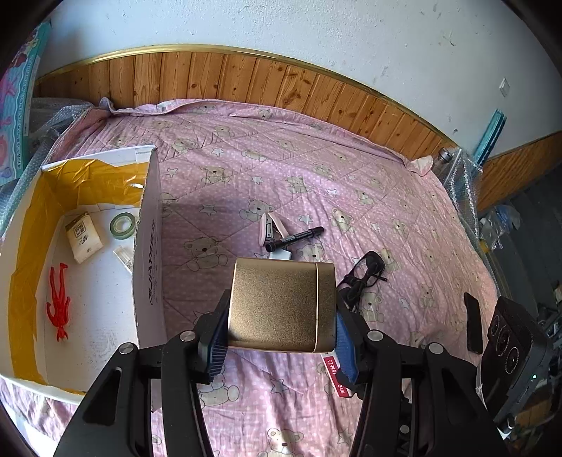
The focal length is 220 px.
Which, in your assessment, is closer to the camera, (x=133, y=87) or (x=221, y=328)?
(x=221, y=328)

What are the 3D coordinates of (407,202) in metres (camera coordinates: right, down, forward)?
(0.403, -0.114, 0.595)

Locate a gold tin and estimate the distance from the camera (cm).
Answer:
(281,316), 9.5 cm

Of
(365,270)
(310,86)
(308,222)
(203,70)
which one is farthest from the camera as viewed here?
(310,86)

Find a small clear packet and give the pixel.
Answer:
(125, 257)

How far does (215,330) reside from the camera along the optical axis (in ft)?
0.270

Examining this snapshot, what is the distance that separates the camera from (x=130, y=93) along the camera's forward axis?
16.98 inches

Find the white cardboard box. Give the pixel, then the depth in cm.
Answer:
(149, 229), 20.7 cm

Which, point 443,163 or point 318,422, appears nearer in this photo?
point 318,422

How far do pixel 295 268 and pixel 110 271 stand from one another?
0.961 ft

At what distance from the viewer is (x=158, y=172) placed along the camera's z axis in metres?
0.265

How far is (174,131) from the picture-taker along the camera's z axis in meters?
0.455

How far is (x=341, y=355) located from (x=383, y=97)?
2.617 ft

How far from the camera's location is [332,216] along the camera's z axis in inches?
17.36

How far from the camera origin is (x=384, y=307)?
34.0 cm

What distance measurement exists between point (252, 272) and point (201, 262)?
8.80 inches

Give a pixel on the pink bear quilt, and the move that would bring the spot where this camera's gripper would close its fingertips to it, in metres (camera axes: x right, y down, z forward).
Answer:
[351, 176], offset (0.199, -0.209, 0.438)

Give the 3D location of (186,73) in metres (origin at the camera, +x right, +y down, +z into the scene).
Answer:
(-0.273, -0.476, 0.442)

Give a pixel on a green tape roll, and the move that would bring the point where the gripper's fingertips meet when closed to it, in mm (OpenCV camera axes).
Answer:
(122, 225), offset (-257, -56, 151)

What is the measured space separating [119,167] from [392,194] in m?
0.670

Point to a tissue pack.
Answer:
[84, 239]

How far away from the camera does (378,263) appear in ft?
1.191

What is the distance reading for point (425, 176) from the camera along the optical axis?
76.4cm
